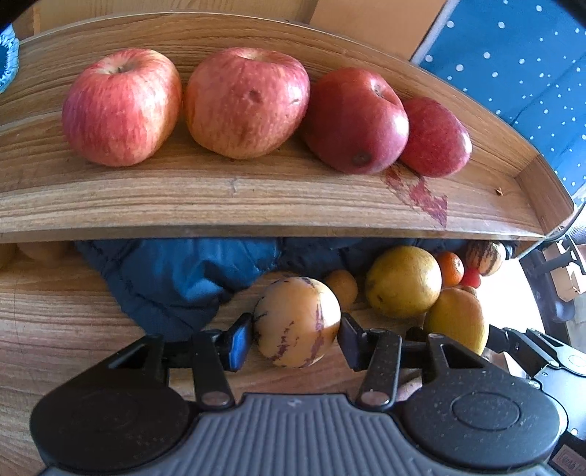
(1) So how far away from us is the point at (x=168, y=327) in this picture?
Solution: ~0.141 metres
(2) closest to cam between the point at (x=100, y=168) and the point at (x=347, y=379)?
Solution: The point at (x=100, y=168)
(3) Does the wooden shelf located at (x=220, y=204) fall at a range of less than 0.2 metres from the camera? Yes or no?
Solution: Yes
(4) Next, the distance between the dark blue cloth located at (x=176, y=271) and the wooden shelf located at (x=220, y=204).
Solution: ~0.041 metres
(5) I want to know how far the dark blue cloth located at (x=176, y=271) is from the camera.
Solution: ~0.130 metres
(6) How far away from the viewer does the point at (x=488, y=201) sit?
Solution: ~0.229 metres
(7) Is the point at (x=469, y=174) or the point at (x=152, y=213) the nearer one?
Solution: The point at (x=152, y=213)
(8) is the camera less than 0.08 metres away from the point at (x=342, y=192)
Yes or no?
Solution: No
